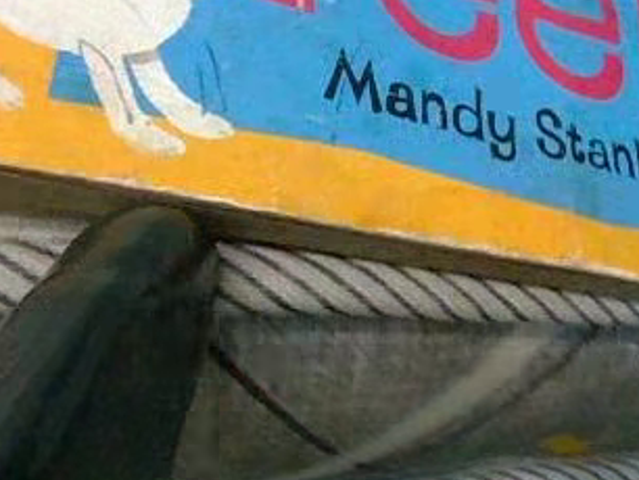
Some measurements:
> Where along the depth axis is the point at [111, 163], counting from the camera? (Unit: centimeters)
Approx. 9.4 centimeters
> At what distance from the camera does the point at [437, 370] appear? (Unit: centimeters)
Approx. 13.3 centimeters
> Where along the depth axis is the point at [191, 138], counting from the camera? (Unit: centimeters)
Approx. 10.0 centimeters
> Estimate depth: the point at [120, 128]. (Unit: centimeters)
Approx. 9.5 centimeters
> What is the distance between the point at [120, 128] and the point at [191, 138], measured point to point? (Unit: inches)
Approx. 0.3 inches
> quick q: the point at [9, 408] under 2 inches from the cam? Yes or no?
No
